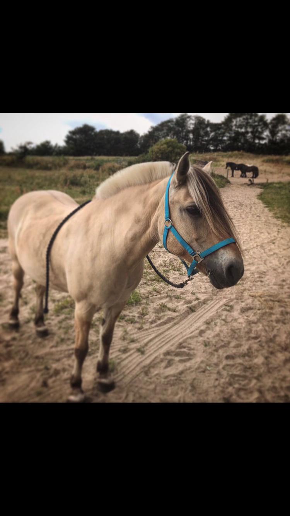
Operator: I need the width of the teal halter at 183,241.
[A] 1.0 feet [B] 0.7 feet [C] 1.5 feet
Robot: A
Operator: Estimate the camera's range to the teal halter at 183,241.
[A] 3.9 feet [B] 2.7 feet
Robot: A
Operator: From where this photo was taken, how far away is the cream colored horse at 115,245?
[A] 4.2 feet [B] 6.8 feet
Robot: A
